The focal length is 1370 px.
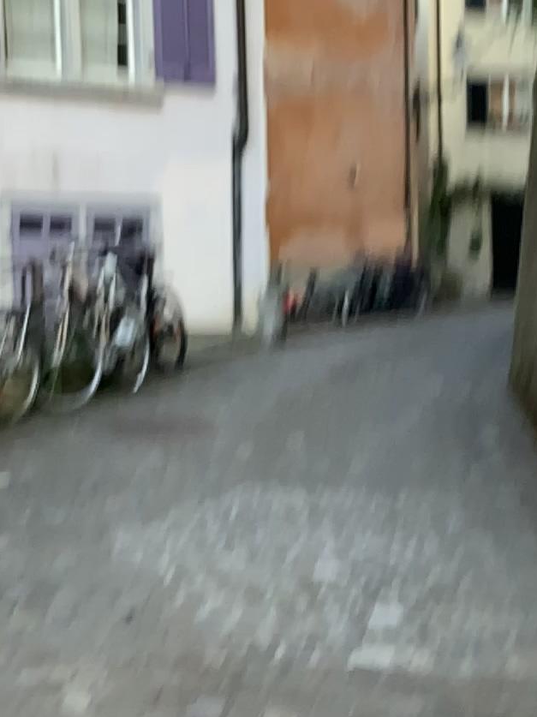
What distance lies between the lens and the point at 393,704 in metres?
3.69

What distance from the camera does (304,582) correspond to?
15.7 feet

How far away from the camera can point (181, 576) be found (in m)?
4.87

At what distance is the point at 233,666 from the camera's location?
397 cm
